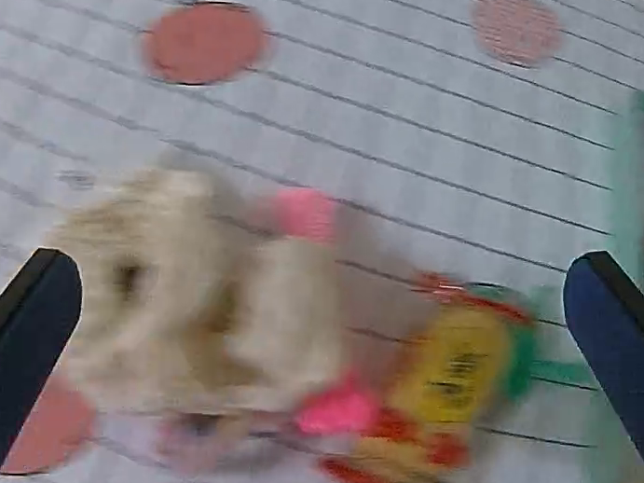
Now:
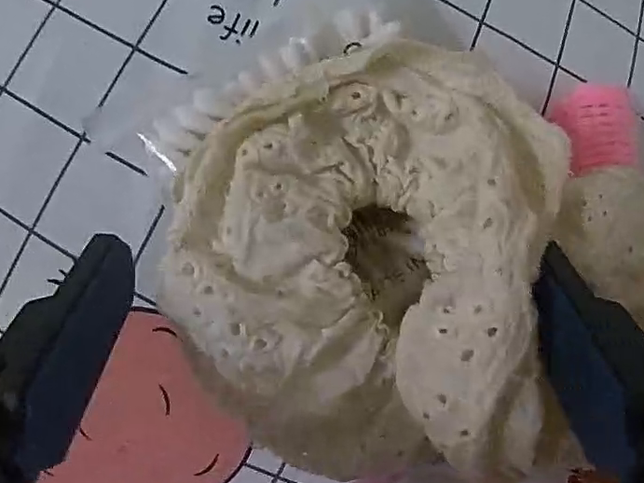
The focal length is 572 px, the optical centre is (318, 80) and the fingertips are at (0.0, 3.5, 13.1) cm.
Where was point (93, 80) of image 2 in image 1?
[8, 216]
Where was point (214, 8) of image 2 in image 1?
[71, 172]
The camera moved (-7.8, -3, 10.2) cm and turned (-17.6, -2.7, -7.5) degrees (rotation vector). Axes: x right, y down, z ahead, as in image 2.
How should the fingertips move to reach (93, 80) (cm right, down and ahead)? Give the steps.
In image 1: (8, 216)
Lens distortion: too large to triangulate
Depth by eye ≈ 14.9 cm
Right of the camera ≈ -6.2 cm
Down from the camera ≈ 0.0 cm
Offset = (right, down, depth) - fingertips = (-6.2, 0.0, 14.9) - (0.0, 3.5, 13.1) = (-6.2, -3.5, 1.8) cm
If I closed now, would that point be between the fingertips? no
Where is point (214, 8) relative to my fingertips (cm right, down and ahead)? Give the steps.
In image 1: (71, 172)
Lens distortion: too large to triangulate
Depth by eye ≈ 16.1 cm
Right of the camera = (x - centre x) * depth / focal length = (214 - 318) * 16.1 / 572 = -2.9 cm
Down from the camera = (y - centre y) * depth / focal length = (8 - 80) * 16.1 / 572 = -2.0 cm
Offset = (right, down, depth) - fingertips = (-2.9, -2.0, 16.1) - (0.0, 3.5, 13.1) = (-2.9, -5.5, 3.0) cm
If I closed now, would that point be between the fingertips? no
